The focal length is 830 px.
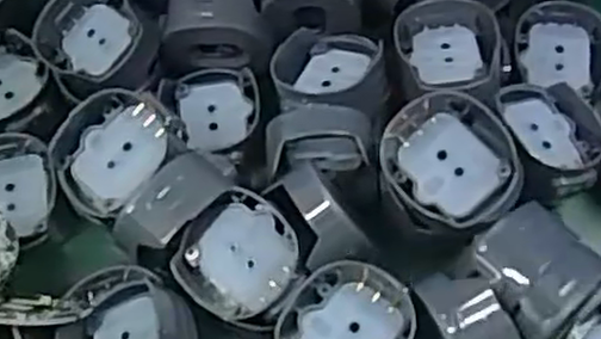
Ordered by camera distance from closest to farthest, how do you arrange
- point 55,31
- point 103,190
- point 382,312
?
point 382,312 < point 103,190 < point 55,31

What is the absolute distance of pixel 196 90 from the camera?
0.21m

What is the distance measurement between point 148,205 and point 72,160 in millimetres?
27

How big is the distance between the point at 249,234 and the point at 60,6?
0.258 ft

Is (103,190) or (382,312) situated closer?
(382,312)

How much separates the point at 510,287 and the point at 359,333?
32mm

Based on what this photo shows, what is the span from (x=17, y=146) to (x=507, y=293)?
0.395 feet

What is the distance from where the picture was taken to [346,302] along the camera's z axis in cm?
17.1

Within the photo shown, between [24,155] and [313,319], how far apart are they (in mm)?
85

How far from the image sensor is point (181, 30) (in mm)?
206

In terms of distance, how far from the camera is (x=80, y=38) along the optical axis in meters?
0.21

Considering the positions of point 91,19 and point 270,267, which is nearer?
point 270,267

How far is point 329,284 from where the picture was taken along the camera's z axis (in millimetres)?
173

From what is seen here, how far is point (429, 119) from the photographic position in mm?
176

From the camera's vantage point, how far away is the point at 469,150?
17.2cm

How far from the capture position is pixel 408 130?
0.579 feet

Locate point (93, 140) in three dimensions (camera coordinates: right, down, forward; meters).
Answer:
(-0.047, -0.007, 0.194)

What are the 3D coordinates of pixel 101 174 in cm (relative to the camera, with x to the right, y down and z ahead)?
(-4.4, 0.1, 19.2)

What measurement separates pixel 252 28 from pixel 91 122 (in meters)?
0.04

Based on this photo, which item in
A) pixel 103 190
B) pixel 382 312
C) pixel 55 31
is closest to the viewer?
pixel 382 312

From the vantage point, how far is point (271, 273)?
178mm

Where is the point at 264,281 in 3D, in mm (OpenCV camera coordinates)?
(-7, 24, 178)
